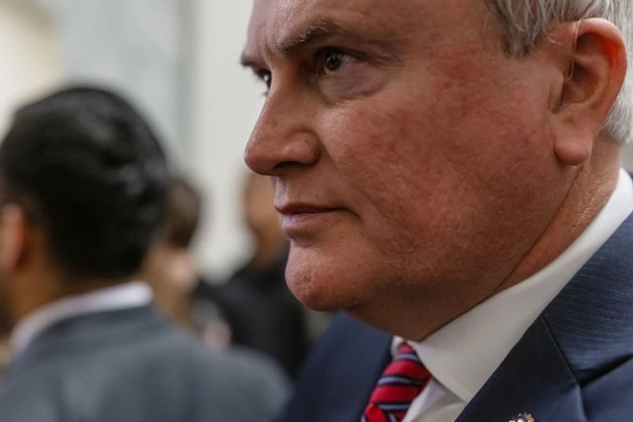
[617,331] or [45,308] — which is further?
[45,308]

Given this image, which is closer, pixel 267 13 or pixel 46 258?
pixel 267 13

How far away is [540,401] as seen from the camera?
860 mm

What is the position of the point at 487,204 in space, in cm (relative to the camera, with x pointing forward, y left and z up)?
(91, -18, 1)

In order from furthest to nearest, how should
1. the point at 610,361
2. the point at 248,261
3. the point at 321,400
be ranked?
the point at 248,261
the point at 321,400
the point at 610,361

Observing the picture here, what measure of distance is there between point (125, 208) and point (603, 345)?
112 centimetres

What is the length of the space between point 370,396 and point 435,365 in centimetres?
16

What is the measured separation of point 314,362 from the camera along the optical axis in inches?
49.8

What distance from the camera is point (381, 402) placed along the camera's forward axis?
1021 millimetres

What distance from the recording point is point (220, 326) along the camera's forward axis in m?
2.89

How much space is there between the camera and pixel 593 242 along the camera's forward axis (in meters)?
0.95

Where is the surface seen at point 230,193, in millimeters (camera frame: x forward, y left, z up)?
(4264, 413, 86)

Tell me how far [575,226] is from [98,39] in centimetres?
356

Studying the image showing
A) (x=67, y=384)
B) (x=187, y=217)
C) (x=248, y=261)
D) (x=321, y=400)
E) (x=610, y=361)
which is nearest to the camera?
(x=610, y=361)

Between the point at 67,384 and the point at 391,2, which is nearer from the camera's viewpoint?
the point at 391,2

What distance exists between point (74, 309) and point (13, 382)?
18 centimetres

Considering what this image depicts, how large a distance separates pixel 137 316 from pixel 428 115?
40.7 inches

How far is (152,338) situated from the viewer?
5.80ft

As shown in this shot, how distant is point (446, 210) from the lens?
91cm

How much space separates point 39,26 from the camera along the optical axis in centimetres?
871

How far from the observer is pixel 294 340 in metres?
2.88

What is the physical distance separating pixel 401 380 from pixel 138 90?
3372 mm

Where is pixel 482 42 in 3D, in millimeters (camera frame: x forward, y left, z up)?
(890, -166, 169)
